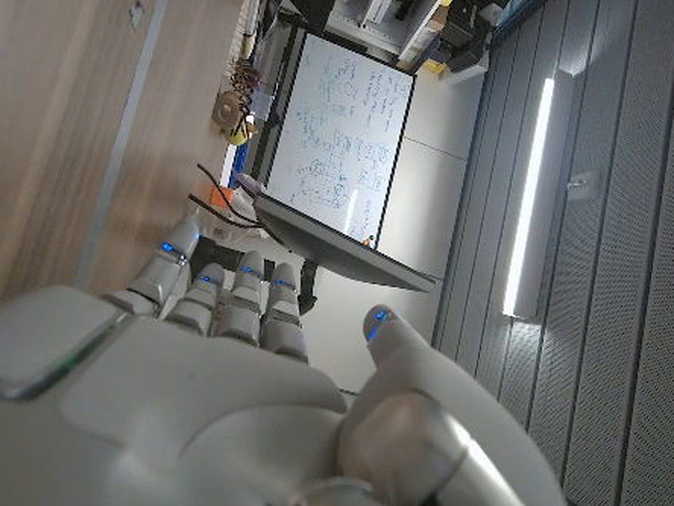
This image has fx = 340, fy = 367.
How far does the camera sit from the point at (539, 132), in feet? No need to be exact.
6
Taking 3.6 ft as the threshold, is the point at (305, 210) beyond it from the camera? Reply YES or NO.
YES
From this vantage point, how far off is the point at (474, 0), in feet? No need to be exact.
7
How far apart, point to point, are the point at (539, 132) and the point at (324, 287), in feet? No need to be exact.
5
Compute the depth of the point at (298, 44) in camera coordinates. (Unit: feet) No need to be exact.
7
